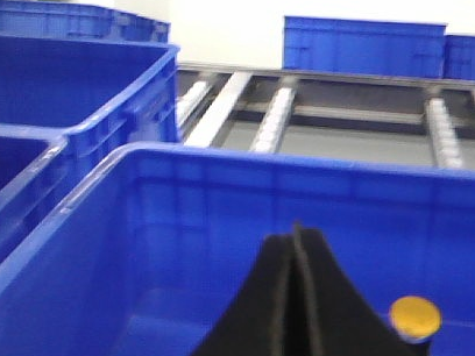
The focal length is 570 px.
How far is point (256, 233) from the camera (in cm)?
52.6
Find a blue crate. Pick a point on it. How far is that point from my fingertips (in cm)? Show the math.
Where the fingertips would meet: at (292, 274), depth ≈ 11.7 cm
Blue crate: at (320, 44), depth ≈ 146.3 cm
Forward = object depth - fingertip depth = 146.3 - 11.7 = 134.6 cm
Right of the fingertips ≈ 7.9 cm
Down from the fingertips ≈ -22.3 cm
Distance = √(forward² + right² + down²) = √(134.6² + 7.9² + (-22.3)²) = 136.7 cm
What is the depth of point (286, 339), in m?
0.084
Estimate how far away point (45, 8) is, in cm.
152.9
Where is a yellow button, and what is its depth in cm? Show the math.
Pixel: (413, 314)
Edges: (390, 318), (440, 318)
Size in the image = 440 - 390 = 50 px
True size ≈ 3.8 cm
Depth = focal length × true size / size in the image = 570 × 3.8 / 50 = 43.3 cm
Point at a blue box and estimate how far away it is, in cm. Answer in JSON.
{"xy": [58, 20], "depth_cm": 153.4}
